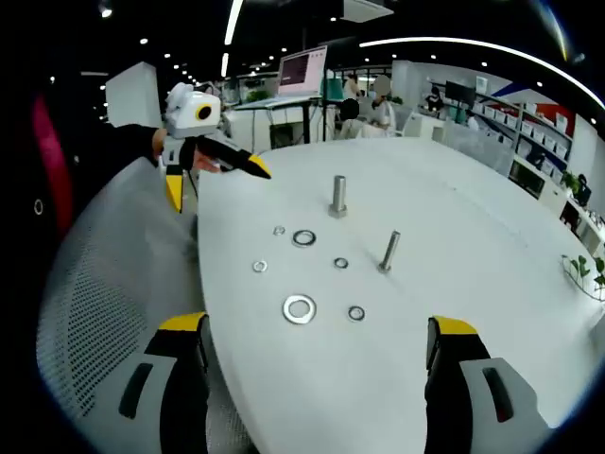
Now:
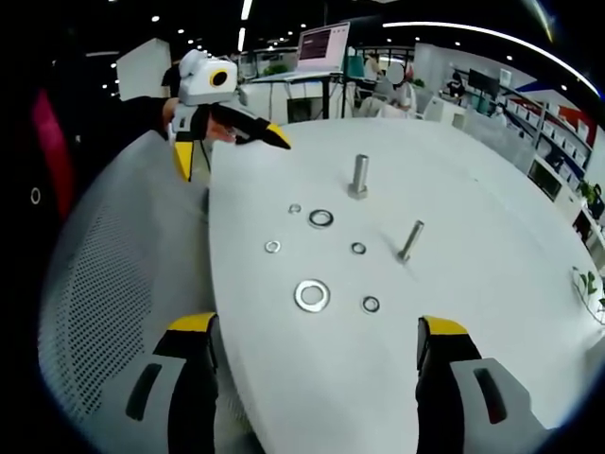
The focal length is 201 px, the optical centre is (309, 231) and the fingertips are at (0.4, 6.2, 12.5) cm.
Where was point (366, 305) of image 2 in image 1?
[352, 314]
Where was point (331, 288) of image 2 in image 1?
[317, 301]
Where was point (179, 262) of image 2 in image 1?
[171, 282]
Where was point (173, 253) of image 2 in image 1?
[166, 276]
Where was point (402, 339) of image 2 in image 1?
[390, 345]
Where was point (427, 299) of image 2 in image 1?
[412, 303]
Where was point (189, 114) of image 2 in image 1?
[177, 148]
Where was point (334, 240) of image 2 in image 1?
[317, 257]
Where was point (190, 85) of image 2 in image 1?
[177, 119]
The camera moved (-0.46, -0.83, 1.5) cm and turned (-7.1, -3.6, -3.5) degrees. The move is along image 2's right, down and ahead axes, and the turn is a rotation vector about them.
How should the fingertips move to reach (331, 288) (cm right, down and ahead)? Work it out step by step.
Match in image 1: (317, 301)
Lens distortion: too large to triangulate
Depth: about 19.8 cm
Right of the camera: about 2.2 cm
Down from the camera: about 5.8 cm
Offset = (right, down, depth) - fingertips = (2.2, 5.8, 19.8) - (0.4, 6.2, 12.5) = (1.8, -0.4, 7.3) cm
Is that point where the fingertips would close? no
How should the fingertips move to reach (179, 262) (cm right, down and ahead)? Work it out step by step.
Match in image 1: (171, 282)
Lens distortion: too large to triangulate
Depth: about 19.7 cm
Right of the camera: about -15.2 cm
Down from the camera: about 3.6 cm
Offset = (right, down, depth) - fingertips = (-15.2, 3.6, 19.7) - (0.4, 6.2, 12.5) = (-15.6, -2.6, 7.2) cm
Is that point where the fingertips would close? no
